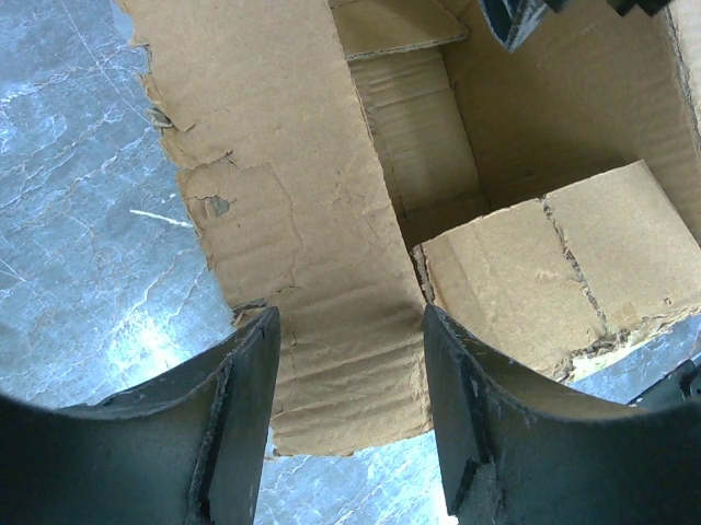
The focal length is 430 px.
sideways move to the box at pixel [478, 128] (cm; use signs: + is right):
+10
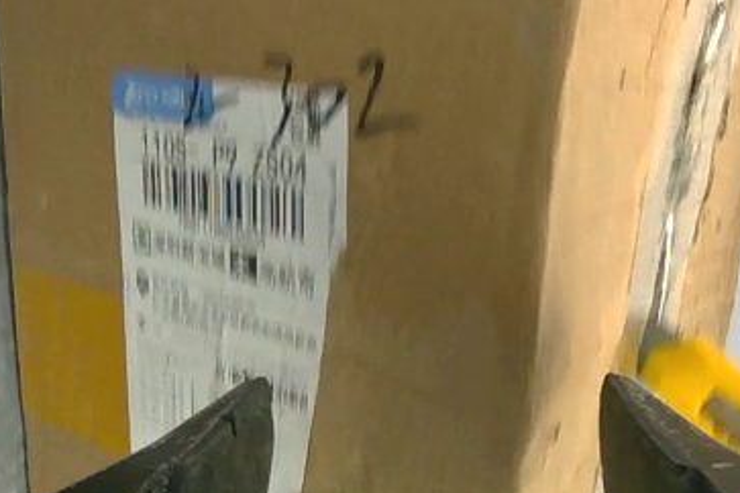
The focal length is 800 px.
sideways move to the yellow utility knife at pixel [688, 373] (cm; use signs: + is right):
+6
